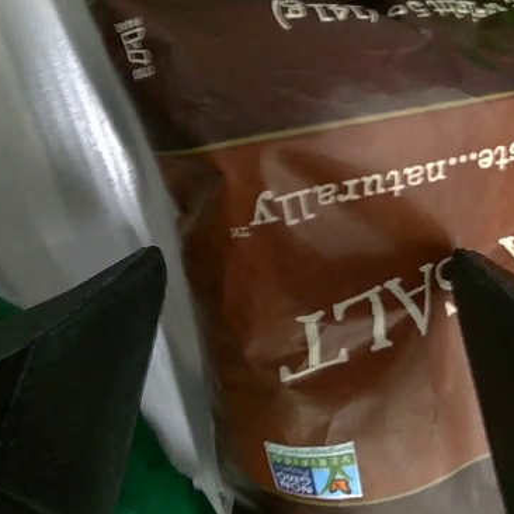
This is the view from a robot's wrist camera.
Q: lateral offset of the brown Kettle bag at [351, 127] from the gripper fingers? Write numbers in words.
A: one centimetre right
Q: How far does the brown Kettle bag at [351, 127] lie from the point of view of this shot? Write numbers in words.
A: thirteen centimetres
